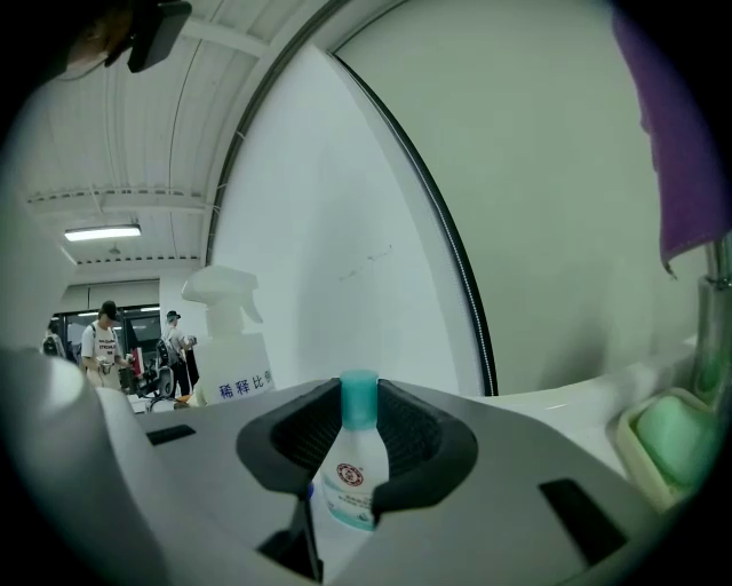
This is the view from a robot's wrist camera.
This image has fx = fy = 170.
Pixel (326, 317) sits thirty-one centimetres from the camera.
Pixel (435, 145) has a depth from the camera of thirty-two centimetres.
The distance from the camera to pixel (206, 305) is eleven centimetres.
